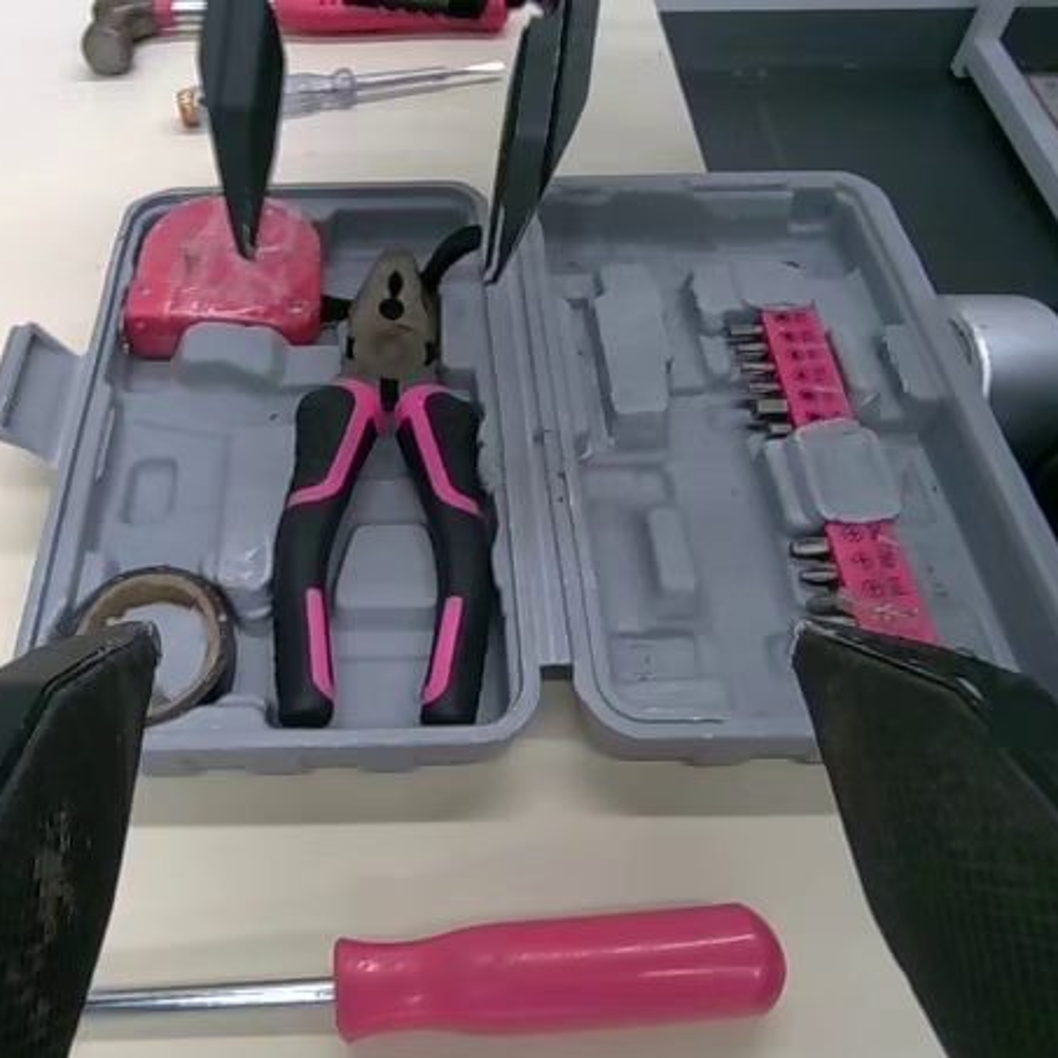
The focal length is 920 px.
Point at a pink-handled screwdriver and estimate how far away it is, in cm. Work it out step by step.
Position in the image: (687, 963)
Edges: (108, 1013), (783, 956)
Apparent span = sqrt((783 - 108)^2 + (1013 - 956)^2) = 677 px
True span ≈ 13.4 cm
Depth = focal length * true span / apparent span = 920 * 13.4 / 677 = 18.2 cm
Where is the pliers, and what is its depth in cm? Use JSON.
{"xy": [386, 391], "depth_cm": 25.8}
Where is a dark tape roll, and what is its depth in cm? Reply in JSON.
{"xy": [131, 589], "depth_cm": 22.5}
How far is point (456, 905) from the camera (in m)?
0.195
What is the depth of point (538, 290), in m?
0.269
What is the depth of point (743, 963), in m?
0.171
